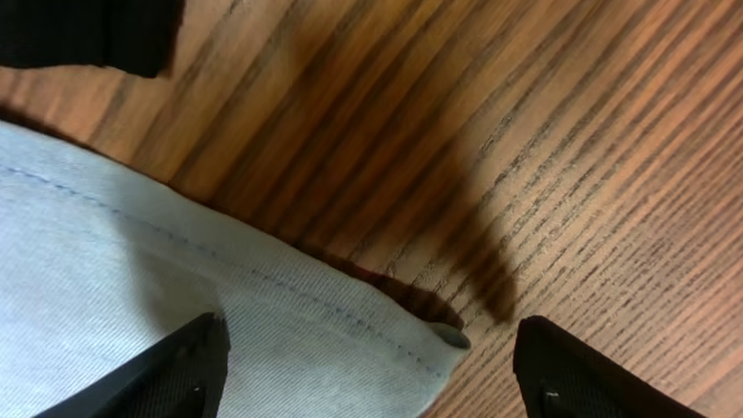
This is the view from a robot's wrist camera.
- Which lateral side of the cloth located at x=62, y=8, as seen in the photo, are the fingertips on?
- Right.
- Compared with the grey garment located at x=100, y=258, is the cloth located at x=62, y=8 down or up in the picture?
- Up.
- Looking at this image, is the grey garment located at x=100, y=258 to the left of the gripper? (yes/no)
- Yes.
